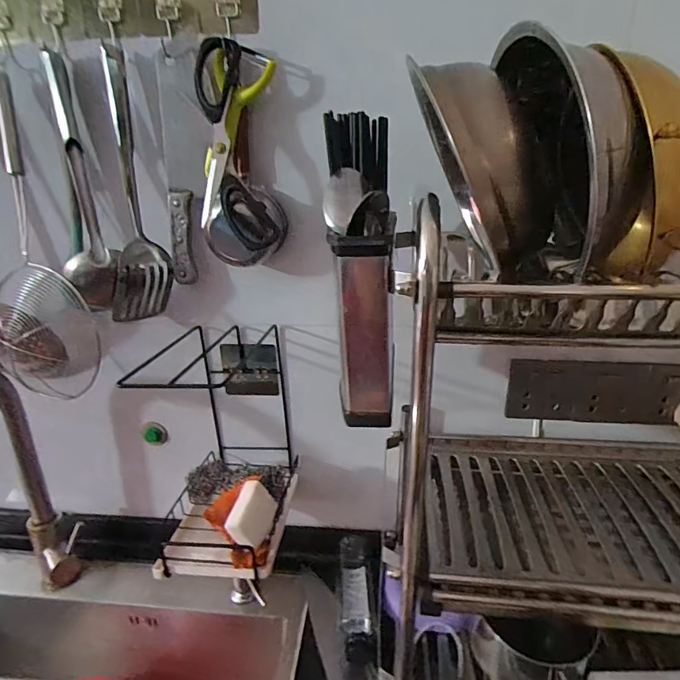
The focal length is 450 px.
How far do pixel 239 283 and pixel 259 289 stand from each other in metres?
0.029

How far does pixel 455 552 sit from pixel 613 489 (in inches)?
8.77

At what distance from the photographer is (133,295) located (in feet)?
1.850

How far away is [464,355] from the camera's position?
583 millimetres

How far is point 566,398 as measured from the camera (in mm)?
587

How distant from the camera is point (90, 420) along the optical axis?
0.671m

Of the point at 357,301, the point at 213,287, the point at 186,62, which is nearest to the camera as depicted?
the point at 357,301

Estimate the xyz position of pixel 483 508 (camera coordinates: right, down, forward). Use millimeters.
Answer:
(162, 189, 503)

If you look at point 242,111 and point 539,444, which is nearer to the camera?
point 242,111

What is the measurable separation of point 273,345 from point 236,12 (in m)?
0.383

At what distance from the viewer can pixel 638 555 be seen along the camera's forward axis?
0.438 metres

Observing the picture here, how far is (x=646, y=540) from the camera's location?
17.86 inches

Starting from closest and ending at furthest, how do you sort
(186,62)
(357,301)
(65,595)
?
(357,301)
(186,62)
(65,595)

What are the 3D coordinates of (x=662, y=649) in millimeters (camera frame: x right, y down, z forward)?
(390, 375, 541)

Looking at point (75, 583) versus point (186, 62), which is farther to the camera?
point (75, 583)

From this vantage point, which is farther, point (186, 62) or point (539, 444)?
point (539, 444)

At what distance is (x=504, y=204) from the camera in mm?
302

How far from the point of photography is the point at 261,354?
2.062 ft

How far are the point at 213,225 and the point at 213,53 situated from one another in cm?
18.4

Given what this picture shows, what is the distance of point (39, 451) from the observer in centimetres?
63.1

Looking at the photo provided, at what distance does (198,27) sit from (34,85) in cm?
20.8

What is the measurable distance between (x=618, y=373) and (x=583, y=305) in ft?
0.728

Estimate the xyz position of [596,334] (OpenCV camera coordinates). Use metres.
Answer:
(0.234, -0.005, 0.407)
